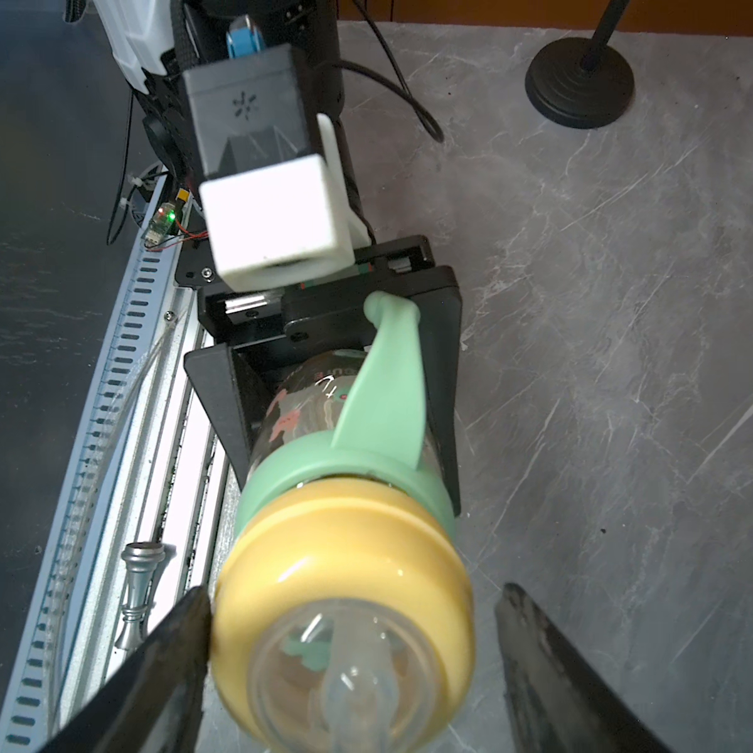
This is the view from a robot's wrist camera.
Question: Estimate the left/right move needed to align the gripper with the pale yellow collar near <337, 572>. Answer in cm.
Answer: Left 0.4cm

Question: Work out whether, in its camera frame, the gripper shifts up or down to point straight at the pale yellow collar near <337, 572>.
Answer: Up

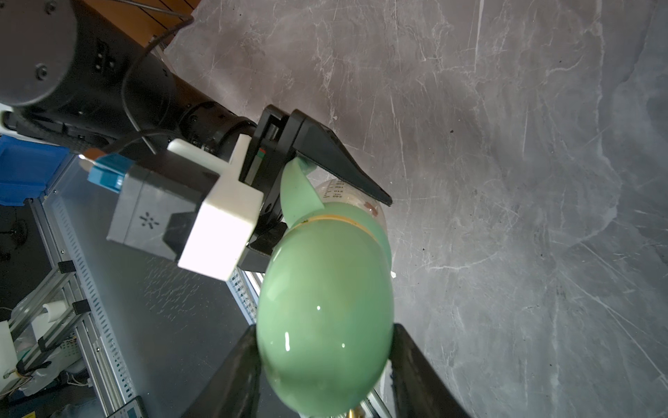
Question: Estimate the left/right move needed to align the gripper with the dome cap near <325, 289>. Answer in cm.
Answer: Left 0.1cm

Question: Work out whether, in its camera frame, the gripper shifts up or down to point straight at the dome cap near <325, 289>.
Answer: Up

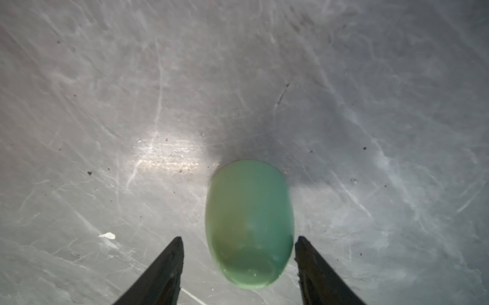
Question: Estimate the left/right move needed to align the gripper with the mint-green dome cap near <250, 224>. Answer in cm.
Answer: Right 0.5cm

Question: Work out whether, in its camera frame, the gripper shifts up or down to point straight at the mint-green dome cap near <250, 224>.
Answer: Up

